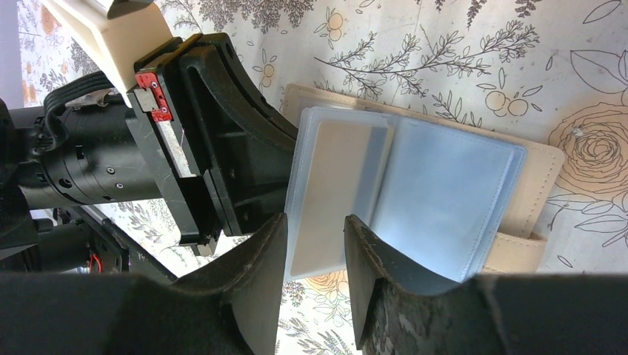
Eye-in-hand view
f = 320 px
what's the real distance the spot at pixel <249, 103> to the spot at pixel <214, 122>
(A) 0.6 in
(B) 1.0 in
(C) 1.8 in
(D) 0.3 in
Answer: (B) 1.0 in
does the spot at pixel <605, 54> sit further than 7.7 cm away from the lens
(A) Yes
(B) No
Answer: (A) Yes
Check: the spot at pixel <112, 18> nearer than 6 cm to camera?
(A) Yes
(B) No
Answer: (B) No
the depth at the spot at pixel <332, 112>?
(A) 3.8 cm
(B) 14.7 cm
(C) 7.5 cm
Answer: (B) 14.7 cm
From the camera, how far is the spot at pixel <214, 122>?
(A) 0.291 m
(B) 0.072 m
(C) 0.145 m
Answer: (C) 0.145 m
